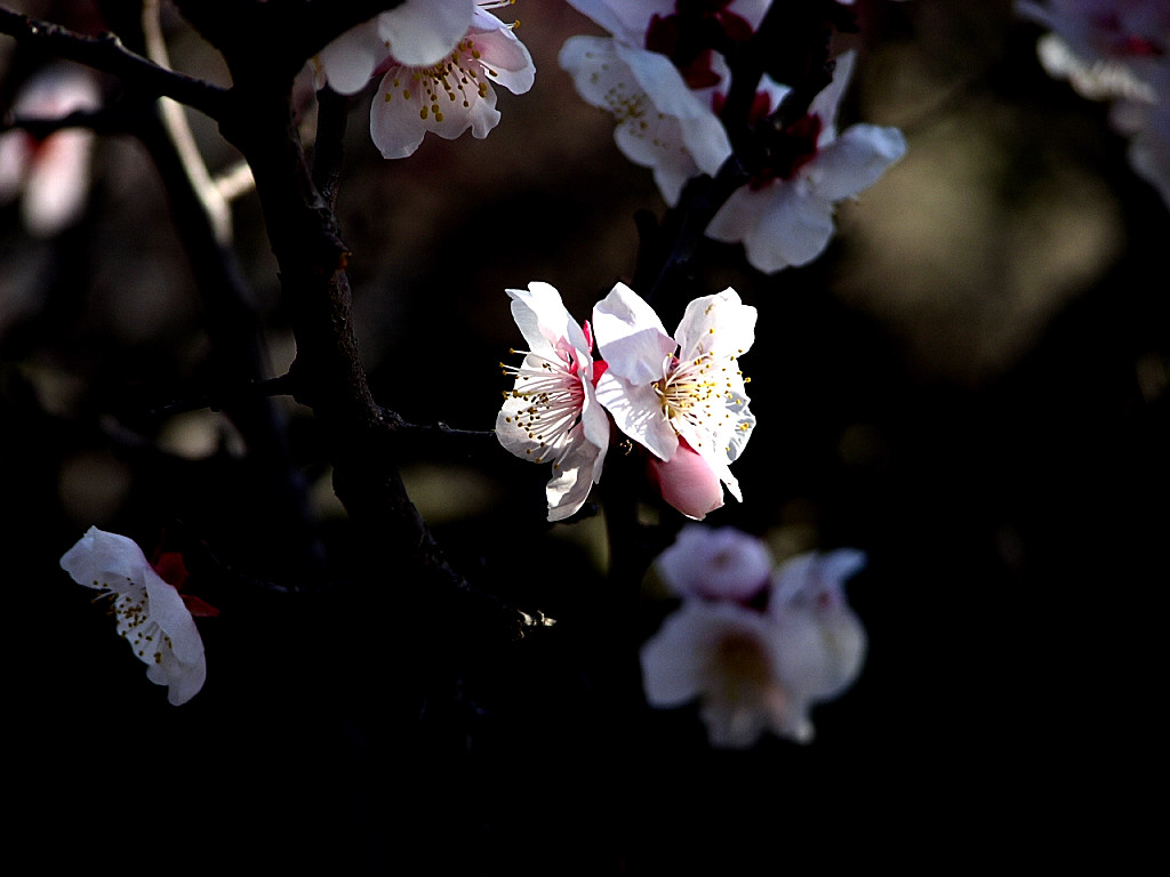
Give me the longest visible dimension of the blossom on branch at <553, 400>. Answer: roughly 24 millimetres
length the flower petal at <631, 337> please Answer: roughly 10 millimetres
I'm wondering whether the pair of blossoms at <631, 393> is less wide than 49 millimetres. Answer: yep
need width of the blurred flower in background at <753, 635> Answer: roughly 26 millimetres
Depth to the flower center at <546, 399>, please. Answer: roughly 140 millimetres
I need the width of the flower center at <546, 399>. Answer: roughly 11 millimetres
